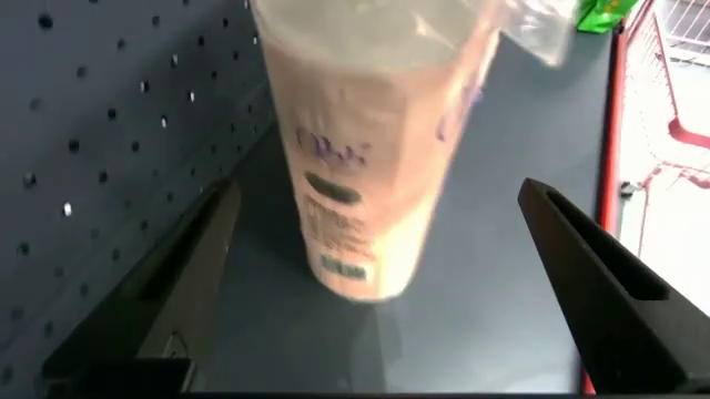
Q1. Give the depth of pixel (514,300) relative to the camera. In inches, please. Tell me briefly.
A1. Roughly 9.6 in from the viewpoint.

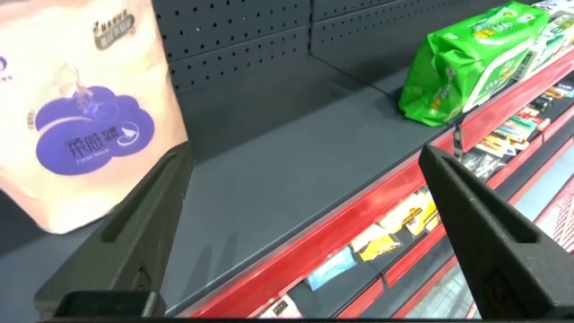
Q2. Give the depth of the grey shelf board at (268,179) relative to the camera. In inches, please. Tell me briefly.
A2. Roughly 13.0 in from the viewpoint.

